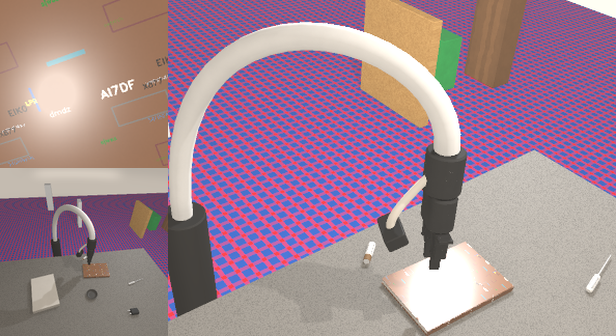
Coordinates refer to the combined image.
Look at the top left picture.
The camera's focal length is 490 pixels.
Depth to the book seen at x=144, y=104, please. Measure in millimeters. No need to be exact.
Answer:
163
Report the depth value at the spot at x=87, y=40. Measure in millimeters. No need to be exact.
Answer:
155
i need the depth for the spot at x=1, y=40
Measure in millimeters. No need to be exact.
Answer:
155
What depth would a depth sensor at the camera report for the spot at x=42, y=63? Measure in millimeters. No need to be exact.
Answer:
158
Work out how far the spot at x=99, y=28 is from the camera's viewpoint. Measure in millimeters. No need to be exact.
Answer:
153
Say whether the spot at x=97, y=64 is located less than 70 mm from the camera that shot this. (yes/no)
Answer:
No.
